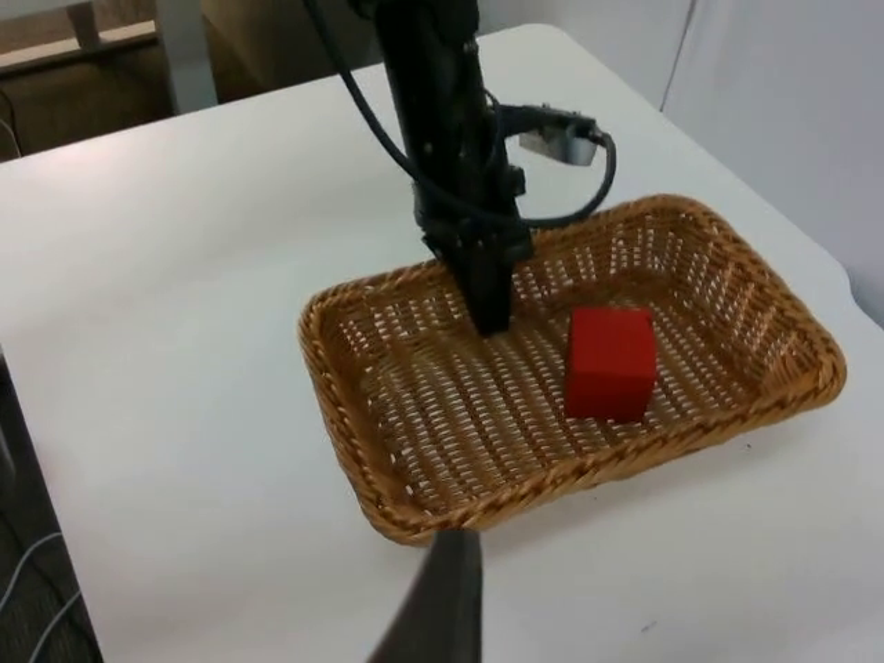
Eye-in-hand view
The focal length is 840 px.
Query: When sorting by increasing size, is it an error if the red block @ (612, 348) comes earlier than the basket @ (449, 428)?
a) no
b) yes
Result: a
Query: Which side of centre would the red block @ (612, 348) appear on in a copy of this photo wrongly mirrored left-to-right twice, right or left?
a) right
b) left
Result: a
